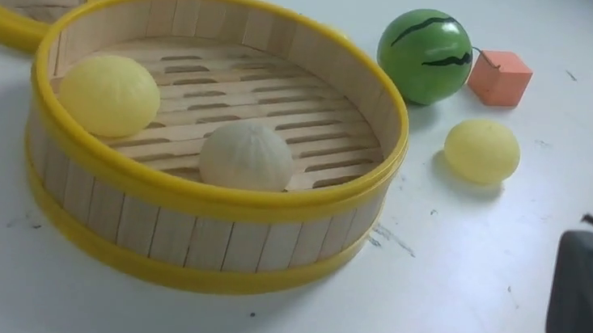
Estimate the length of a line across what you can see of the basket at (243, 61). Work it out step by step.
Actual size: about 19.8 cm
Opposite edges: (28, 121), (400, 164)
Size in the image = sqrt((400 - 28)^2 + (164 - 121)^2) = 374 px
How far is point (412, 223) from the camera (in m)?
0.46
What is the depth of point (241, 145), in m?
0.38
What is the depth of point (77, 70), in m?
0.40
